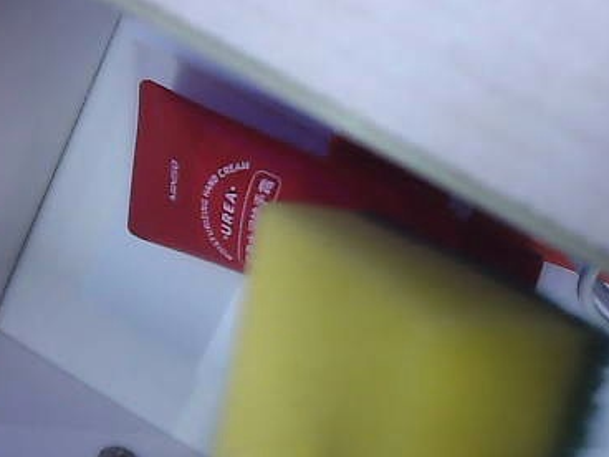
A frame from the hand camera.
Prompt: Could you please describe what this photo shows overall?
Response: A red tube labelled as urea hand cream lies in a pale drawer, partly under the edge of a light-coloured surface. In front of it is a blurry yellow, sponge-like block with a dark green edge, close to the camera.

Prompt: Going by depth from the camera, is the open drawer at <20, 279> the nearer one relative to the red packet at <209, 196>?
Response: Nope

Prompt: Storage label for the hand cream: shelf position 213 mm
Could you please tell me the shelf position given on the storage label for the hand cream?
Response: The label gives the shelf position as 213 mm.

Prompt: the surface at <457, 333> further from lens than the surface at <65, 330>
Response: Nope

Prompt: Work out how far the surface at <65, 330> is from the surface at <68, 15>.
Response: 10.4 cm

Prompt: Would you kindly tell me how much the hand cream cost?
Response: Sorry, the photo can't show that.

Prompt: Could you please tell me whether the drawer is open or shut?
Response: The drawer is open.

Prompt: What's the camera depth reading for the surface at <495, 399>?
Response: 8.8 cm

